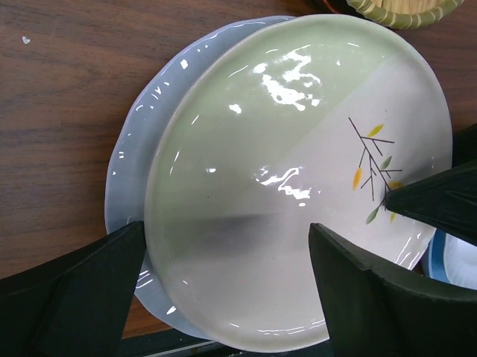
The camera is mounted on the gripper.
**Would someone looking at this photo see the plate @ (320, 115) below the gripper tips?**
No.

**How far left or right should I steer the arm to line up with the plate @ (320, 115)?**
Should be 53 mm to the right.

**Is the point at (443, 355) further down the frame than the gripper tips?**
Yes.

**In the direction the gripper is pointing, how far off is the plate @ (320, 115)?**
It's 58 mm.

